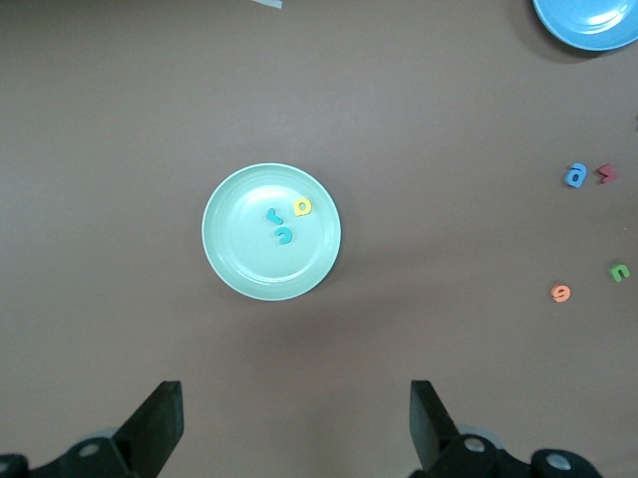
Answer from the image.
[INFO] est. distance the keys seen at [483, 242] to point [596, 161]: not in view
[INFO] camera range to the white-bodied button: not found
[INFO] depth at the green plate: 558 millimeters
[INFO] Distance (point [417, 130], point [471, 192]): 121 millimeters
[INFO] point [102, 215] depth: 564 millimeters
